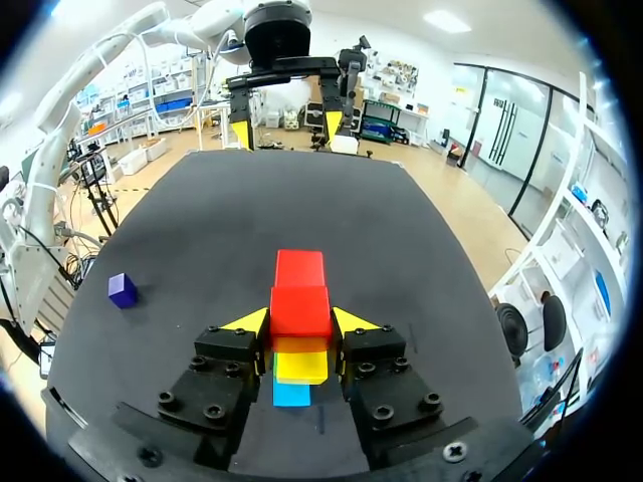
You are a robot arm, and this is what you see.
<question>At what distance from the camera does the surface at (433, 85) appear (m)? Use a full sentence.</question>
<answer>The estimated depth of the surface at (433, 85) from the camera is 3.071 meters.</answer>
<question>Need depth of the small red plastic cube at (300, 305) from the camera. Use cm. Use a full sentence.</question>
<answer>The camera is separated from the small red plastic cube at (300, 305) by 9.8 centimeters.</answer>
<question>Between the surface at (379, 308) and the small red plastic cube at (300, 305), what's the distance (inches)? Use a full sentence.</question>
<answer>Measured point to point, the surface at (379, 308) and the small red plastic cube at (300, 305) are 6.9 inches apart.</answer>
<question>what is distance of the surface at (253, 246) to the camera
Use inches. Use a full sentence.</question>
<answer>The surface at (253, 246) appears at a camera distance of 11.7 inches.</answer>
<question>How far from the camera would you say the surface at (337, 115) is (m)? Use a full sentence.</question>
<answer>Measured from the camera, the surface at (337, 115) is 0.209 meters away.</answer>
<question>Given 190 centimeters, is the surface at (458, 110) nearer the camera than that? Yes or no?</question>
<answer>no</answer>
